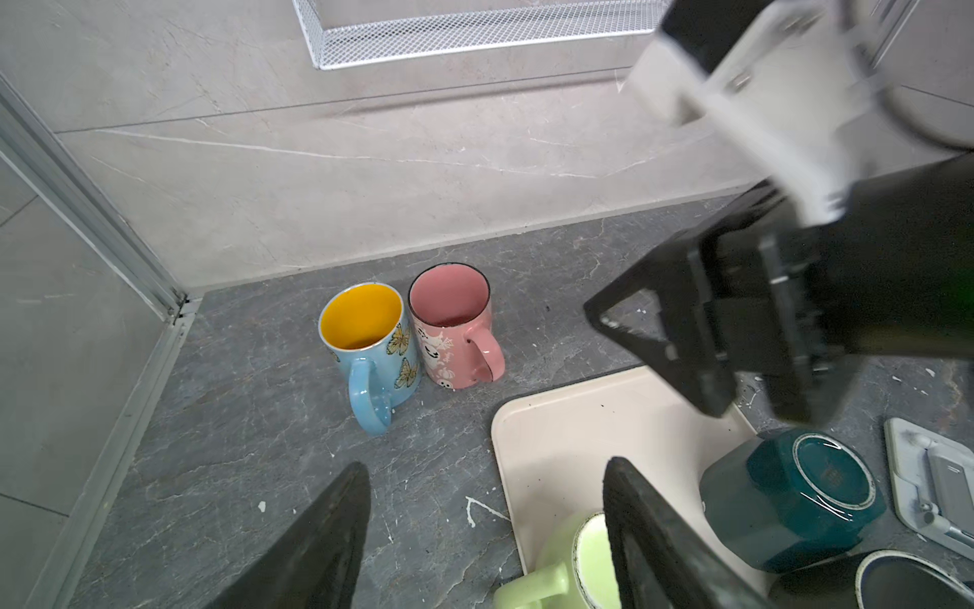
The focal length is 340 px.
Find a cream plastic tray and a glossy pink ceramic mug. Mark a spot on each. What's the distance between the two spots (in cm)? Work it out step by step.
Cream plastic tray: pixel (559, 432), depth ≈ 37.1 cm
Glossy pink ceramic mug: pixel (461, 353), depth ≈ 35.5 cm
Offset across the image ≈ 13.4 cm
Depth offset = 37.1 - 35.5 = 1.6 cm
Straight-line distance = sqrt(offset across the image^2 + depth offset^2) = sqrt(13.4^2 + 1.6^2) = 13.5 cm
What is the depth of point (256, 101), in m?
0.427
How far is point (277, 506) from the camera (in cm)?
33.4
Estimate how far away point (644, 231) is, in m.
0.607
